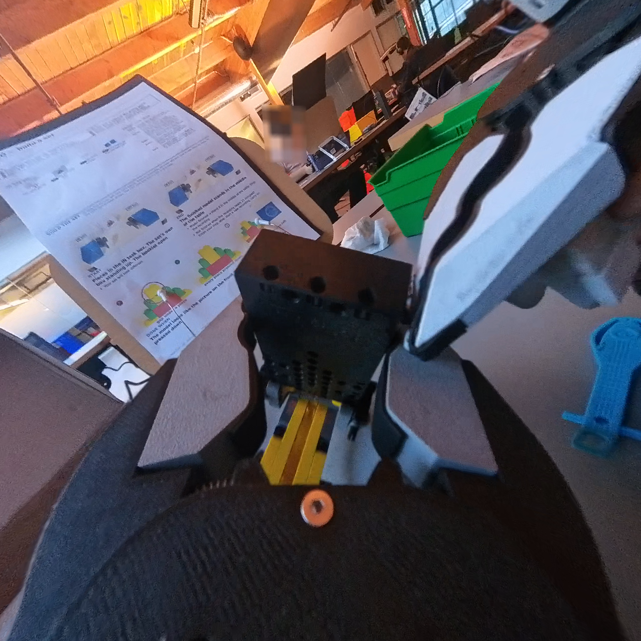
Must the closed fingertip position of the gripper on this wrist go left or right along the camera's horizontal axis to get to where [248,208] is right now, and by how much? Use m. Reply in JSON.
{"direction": "left", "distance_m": 0.108}

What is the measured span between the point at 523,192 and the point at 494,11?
5.031 metres

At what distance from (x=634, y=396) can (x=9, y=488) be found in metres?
0.563

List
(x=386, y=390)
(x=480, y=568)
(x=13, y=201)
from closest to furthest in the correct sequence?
(x=480, y=568), (x=386, y=390), (x=13, y=201)

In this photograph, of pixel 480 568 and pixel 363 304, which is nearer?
pixel 480 568

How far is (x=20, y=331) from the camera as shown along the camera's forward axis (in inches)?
156.86

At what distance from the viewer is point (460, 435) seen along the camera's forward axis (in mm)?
66

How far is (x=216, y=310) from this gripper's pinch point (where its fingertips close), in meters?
0.252

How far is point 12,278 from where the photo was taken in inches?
167.97

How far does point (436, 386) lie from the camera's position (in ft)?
0.262

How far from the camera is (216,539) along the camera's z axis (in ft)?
0.151

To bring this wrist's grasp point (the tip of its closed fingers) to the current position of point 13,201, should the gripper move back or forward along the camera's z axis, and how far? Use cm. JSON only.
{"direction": "forward", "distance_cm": 20.8}

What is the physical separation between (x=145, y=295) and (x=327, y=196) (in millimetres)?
1929

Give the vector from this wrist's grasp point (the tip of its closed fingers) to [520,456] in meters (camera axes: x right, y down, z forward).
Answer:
(0.046, 0.046, -0.090)

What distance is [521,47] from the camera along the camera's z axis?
493 millimetres

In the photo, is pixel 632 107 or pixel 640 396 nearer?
pixel 632 107

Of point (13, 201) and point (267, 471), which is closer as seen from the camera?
point (267, 471)

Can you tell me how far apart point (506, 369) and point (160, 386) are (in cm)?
20.0

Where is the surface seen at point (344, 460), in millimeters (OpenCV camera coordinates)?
(18, 102, 197)

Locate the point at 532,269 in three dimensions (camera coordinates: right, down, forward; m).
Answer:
(0.058, -0.014, 0.073)

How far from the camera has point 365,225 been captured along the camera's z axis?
46.7 centimetres

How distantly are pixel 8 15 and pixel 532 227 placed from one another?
16.370 ft

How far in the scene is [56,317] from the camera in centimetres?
418.2

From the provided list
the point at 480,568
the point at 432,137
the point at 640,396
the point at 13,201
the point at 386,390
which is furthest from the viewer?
the point at 432,137

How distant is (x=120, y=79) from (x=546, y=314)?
6.512 metres

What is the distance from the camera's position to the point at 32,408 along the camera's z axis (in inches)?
13.65

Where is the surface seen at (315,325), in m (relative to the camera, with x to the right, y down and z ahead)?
(-0.002, 0.002, 0.101)
